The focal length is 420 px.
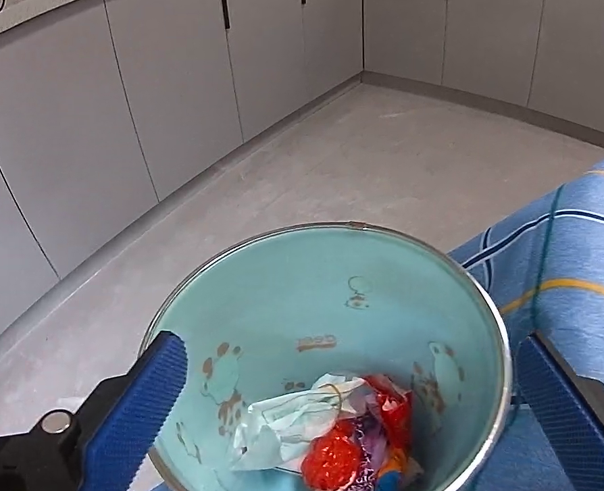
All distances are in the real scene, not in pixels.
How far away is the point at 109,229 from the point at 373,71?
1431 millimetres

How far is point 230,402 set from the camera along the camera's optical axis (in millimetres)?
346

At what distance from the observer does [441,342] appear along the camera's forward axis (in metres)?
0.30

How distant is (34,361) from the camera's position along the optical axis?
3.042 ft

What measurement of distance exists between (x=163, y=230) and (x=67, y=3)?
2.442ft

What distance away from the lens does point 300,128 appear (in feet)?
5.49

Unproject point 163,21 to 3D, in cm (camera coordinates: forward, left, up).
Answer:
(97.1, 39.3, 59.5)

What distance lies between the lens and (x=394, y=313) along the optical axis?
334 mm

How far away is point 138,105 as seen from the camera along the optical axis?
1039 millimetres

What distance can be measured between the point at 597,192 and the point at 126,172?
111.7 cm

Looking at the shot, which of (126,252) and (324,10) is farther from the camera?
(324,10)

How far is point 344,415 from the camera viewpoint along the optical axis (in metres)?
0.36

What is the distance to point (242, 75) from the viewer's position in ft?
4.29

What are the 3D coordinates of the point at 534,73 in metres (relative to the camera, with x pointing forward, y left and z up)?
(1.409, -0.940, 0.700)

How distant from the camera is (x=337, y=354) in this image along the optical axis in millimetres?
393

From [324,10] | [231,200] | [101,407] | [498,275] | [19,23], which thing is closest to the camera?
[101,407]

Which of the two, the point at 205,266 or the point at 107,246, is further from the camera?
the point at 107,246

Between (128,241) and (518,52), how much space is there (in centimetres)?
161.5

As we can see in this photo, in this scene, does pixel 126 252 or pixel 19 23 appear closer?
pixel 19 23

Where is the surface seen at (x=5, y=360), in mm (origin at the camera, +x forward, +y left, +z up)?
(928, 845, -331)

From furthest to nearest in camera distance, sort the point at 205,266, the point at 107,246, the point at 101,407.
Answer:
the point at 107,246 > the point at 205,266 > the point at 101,407

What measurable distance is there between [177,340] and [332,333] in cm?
28.0

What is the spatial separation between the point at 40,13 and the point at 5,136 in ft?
0.93
